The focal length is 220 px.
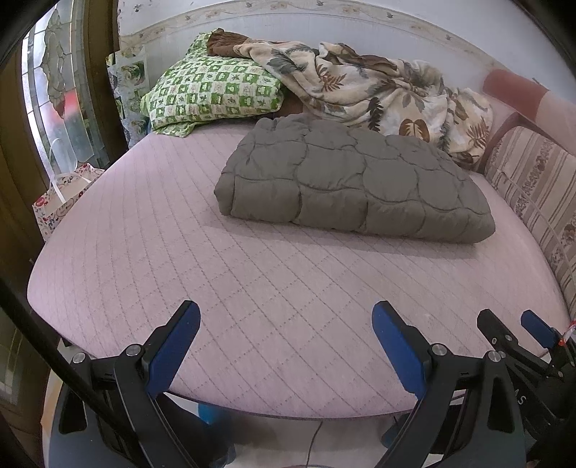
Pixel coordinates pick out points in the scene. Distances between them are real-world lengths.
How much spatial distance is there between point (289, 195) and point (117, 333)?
31.3 centimetres

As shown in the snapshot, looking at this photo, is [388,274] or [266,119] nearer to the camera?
[388,274]

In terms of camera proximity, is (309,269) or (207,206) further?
(207,206)

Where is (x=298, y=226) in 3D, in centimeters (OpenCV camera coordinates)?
(1.9, -2.5, 36.6)

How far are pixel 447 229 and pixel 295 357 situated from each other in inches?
12.23

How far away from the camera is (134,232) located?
0.34m

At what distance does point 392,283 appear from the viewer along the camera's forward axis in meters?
0.29

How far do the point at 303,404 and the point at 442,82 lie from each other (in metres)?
1.11

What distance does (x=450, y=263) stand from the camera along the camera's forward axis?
320 millimetres

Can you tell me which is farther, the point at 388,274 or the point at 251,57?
the point at 251,57

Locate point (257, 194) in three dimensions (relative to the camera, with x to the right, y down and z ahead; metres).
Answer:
(-0.043, -0.068, 0.312)

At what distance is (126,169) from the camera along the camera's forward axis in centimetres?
51.4

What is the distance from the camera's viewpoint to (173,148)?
1.915ft

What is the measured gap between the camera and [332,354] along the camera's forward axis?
22.5cm

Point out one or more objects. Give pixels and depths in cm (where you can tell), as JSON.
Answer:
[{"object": "glass door", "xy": [54, 90]}, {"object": "grey quilted puffer garment", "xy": [353, 184], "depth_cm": 30.0}, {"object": "pink quilted bed", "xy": [252, 288], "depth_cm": 27.9}, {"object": "green checked pillow", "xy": [216, 94], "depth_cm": 54.5}, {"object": "floral bag", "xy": [61, 202]}]

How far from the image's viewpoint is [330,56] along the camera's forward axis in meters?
0.61

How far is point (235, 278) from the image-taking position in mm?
288

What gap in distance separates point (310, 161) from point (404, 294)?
24.0 centimetres
